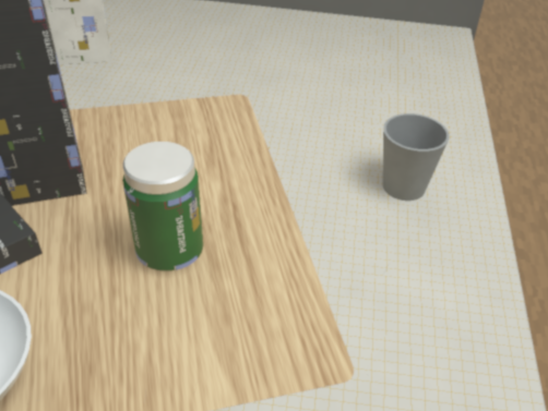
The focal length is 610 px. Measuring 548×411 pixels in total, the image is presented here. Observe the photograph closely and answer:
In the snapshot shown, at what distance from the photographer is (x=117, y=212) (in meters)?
0.691

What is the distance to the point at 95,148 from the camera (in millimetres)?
778

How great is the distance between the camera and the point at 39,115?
63.3 cm

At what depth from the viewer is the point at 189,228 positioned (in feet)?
1.951

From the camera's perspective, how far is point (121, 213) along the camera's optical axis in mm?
689

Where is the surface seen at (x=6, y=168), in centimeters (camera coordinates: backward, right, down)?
(-66.0, -28.0, -3.8)

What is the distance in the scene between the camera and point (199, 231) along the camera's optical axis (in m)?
0.615

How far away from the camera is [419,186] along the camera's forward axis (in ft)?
2.309

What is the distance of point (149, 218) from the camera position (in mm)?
572

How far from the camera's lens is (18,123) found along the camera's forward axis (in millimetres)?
632
